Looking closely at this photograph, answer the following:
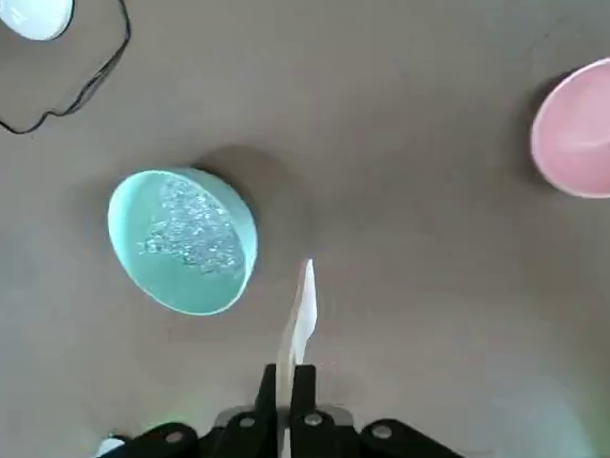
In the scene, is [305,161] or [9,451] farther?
[9,451]

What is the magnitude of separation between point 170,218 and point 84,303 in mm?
354

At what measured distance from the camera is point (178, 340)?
29.08 inches

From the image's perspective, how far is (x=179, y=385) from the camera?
0.796 meters

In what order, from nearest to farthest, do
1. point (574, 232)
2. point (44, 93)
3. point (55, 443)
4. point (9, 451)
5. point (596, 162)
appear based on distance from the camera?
point (596, 162), point (574, 232), point (44, 93), point (55, 443), point (9, 451)

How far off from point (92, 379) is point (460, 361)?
2.491 feet

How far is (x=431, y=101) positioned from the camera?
0.434 m

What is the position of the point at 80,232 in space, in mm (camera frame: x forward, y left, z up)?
(704, 377, -7)

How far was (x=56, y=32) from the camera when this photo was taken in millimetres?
544

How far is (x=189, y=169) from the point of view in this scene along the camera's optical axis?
19.35 inches

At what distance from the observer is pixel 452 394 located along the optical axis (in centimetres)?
58.6

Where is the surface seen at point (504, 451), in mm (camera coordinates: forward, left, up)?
(598, -297, -331)

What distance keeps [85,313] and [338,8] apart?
2.305ft

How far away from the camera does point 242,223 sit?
1.604 ft

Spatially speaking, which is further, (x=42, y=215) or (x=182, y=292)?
(x=42, y=215)

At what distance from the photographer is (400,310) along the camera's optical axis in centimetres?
55.7

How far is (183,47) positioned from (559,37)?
1.324ft

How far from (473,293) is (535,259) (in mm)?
84

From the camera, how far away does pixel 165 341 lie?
0.753 meters

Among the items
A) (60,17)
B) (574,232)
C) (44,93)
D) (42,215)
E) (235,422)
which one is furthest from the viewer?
(42,215)

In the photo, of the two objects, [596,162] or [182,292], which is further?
[182,292]

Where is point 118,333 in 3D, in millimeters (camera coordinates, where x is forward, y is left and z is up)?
(789, 354, -198)

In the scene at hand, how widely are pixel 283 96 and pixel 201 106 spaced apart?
112mm
